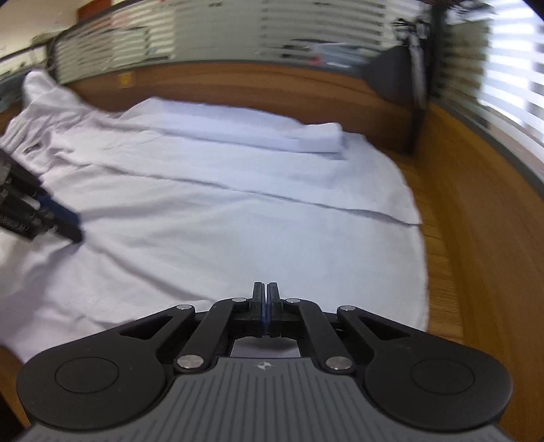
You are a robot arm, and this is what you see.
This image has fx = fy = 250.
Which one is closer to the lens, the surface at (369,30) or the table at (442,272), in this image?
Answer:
the table at (442,272)
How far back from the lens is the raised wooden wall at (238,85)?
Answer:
roughly 18.8 in
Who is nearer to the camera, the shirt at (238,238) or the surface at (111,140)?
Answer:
the shirt at (238,238)
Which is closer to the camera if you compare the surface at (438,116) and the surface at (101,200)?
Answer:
the surface at (101,200)
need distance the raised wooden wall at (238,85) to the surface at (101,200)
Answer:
roughly 14.8 in
